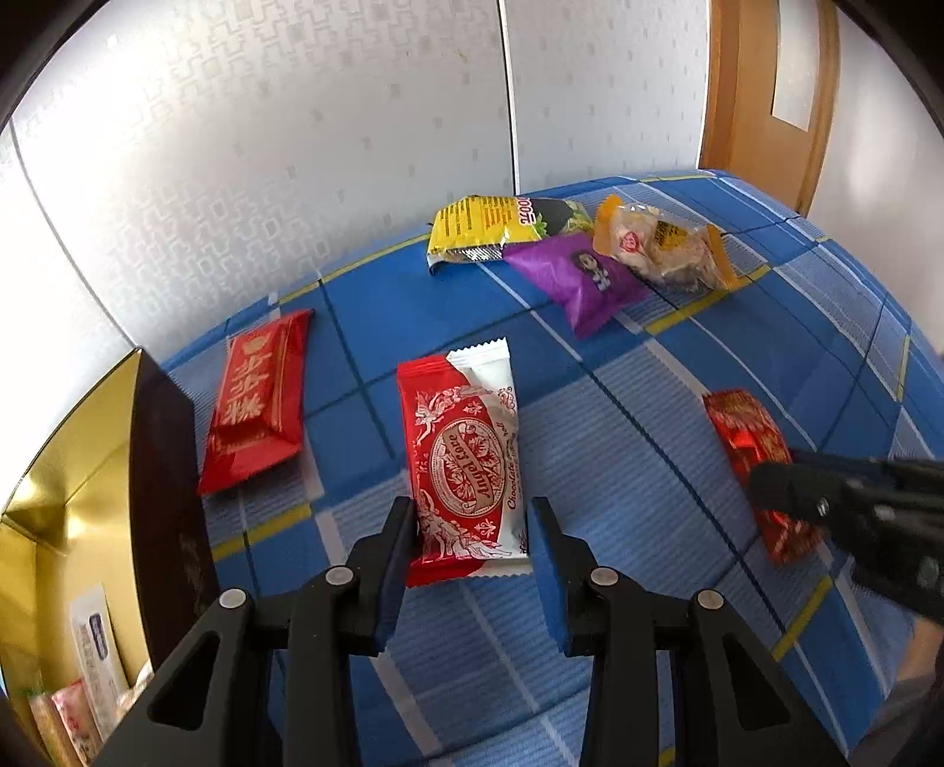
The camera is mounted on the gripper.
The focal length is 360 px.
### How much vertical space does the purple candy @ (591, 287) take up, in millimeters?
It's 30 millimeters tall.

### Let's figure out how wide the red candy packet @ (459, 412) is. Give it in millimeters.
38 millimeters, roughly.

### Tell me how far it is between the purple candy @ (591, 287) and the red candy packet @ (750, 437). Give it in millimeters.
Just about 100 millimeters.

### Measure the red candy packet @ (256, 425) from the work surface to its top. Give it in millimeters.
It's 16 millimeters tall.

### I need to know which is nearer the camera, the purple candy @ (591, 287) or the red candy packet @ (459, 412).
That would be the red candy packet.

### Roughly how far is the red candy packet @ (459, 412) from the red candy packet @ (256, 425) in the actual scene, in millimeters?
Best guess: 101 millimeters.

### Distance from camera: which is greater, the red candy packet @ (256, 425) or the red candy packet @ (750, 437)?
The red candy packet @ (256, 425) is further away.

